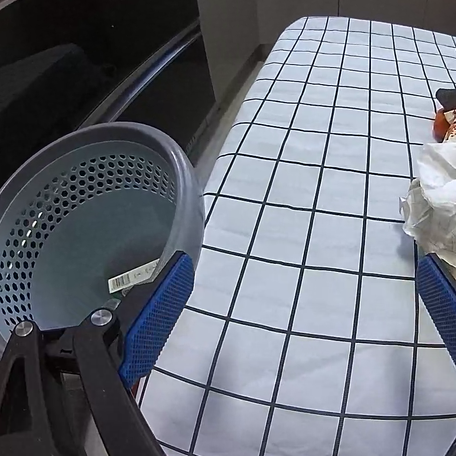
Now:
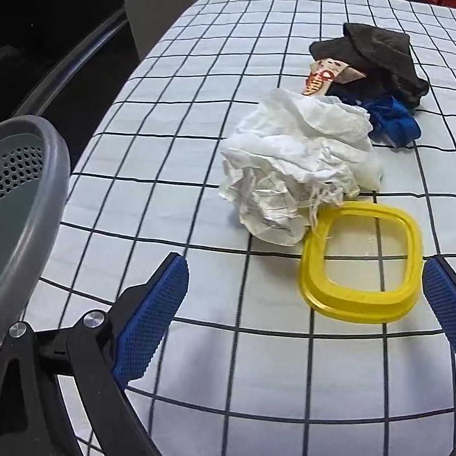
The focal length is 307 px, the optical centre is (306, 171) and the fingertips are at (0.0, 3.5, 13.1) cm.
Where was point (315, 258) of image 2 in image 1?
out of view
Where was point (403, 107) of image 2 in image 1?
out of view
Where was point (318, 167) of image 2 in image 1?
out of view
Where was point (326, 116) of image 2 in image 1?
out of view
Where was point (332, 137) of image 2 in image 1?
out of view
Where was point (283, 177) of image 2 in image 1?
out of view
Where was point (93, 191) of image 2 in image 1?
[239, 215]
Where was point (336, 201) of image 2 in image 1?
out of view
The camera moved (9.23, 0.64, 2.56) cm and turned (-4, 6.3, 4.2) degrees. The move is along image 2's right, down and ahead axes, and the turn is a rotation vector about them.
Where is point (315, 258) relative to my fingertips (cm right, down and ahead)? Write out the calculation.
In image 1: out of view, so can't triangulate
Depth by eye ≈ 15.6 cm
Right of the camera = (x − centre x) × depth ÷ focal length = (315 − 306) × 15.6 ÷ 307 = 0.5 cm
Down from the camera = (y − centre y) × depth ÷ focal length = (258 − 171) × 15.6 ÷ 307 = 4.4 cm
From the fingertips = (right, down, depth) − fingertips = (0.5, 4.4, 15.6) − (0.0, 3.5, 13.1) = (0.5, 0.9, 2.5) cm
Would closing now pinch that exact spot? no
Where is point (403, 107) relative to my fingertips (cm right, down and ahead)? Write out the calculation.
In image 1: out of view, so can't triangulate
Depth by eye ≈ 22.6 cm
Right of the camera ≈ 7.5 cm
Down from the camera ≈ -5.0 cm
From the fingertips = (right, down, depth) − fingertips = (7.5, -5.0, 22.6) − (0.0, 3.5, 13.1) = (7.5, -8.5, 9.5) cm
Would closing now pinch that exact spot? no
